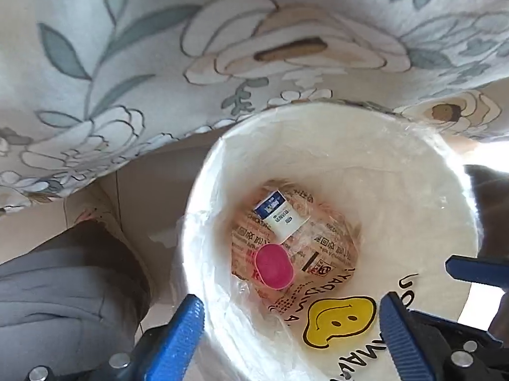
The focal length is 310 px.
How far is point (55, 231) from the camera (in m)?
0.387
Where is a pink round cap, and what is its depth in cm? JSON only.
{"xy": [273, 265], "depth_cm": 44.4}
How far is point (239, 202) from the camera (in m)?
0.436
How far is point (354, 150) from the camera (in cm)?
29.6
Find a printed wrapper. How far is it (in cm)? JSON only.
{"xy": [330, 250], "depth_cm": 46.2}
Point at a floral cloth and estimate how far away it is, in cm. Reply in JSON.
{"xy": [191, 16], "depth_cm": 6.7}
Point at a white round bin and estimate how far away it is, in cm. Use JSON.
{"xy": [420, 199], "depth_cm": 28.8}
